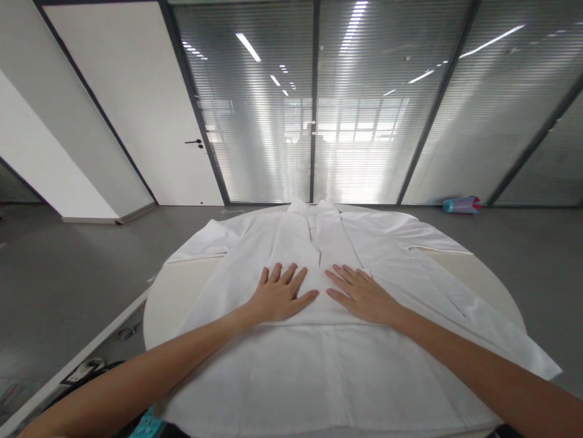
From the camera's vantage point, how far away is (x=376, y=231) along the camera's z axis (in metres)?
0.582

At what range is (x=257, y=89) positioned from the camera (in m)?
3.223

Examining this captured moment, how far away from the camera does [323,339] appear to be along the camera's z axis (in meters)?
0.304

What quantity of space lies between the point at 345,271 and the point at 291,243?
0.592 ft

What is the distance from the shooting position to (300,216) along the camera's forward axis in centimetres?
68.0

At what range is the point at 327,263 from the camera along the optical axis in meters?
0.456

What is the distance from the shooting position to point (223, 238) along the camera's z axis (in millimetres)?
585

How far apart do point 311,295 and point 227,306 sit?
0.162 m

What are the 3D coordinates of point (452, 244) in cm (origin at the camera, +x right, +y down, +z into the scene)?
(46.2, 9.8, 53.0)

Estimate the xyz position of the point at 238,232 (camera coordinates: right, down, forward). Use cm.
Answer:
(-16.3, 5.4, 60.8)

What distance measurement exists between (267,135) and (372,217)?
3837 mm

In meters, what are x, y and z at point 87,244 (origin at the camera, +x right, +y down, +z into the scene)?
(-1.829, 0.296, 1.819)

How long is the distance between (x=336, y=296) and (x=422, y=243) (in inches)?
13.70

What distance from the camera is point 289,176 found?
524.5cm

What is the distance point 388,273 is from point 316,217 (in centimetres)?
32.4

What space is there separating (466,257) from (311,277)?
1.364 ft

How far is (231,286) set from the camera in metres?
0.420

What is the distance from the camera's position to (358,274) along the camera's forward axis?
16.49 inches
